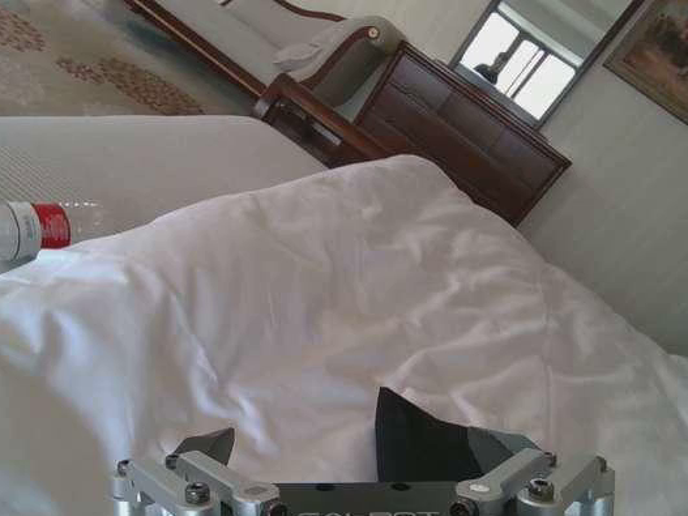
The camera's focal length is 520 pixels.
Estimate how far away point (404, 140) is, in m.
3.007
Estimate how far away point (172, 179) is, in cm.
97.0
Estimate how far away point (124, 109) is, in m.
2.236
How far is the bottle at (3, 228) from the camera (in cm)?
56.6
